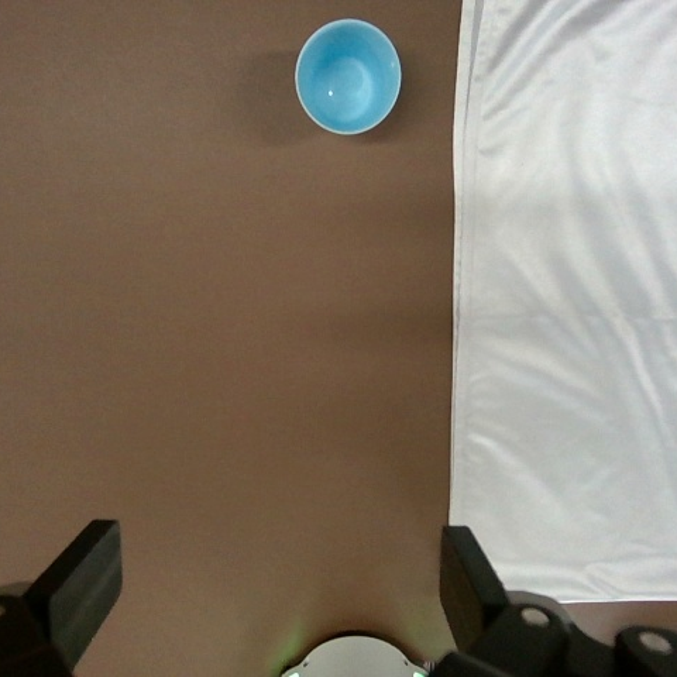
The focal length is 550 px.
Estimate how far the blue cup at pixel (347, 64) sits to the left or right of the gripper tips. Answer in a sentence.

The off-center distance of the blue cup at pixel (347, 64) from the gripper centerline is 3.6 centimeters right.

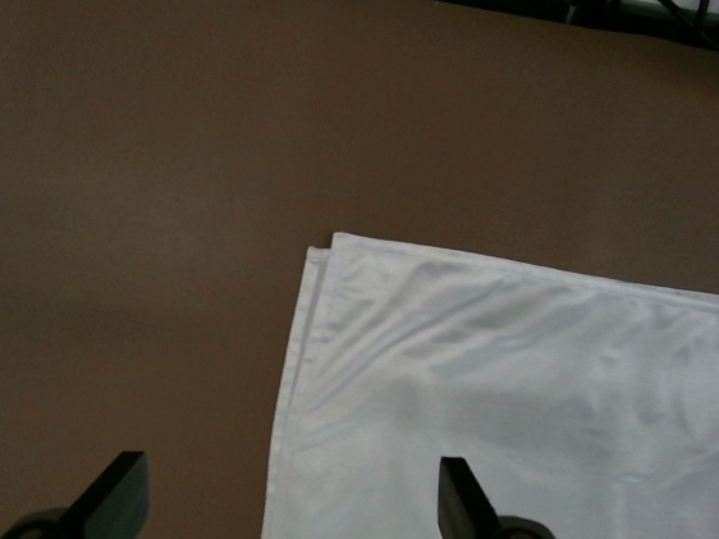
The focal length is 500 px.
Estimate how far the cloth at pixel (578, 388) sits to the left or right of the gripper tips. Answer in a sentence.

The off-center distance of the cloth at pixel (578, 388) from the gripper centerline is 21.0 centimeters right.

